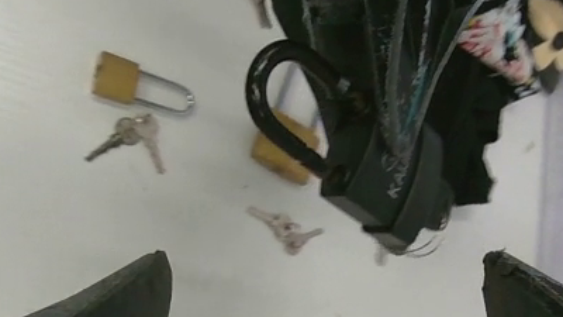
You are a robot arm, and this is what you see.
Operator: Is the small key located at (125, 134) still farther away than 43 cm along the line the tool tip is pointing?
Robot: no
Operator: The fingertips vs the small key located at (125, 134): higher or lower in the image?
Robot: lower
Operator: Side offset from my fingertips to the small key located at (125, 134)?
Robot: 143 mm left
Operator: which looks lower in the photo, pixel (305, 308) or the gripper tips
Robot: pixel (305, 308)
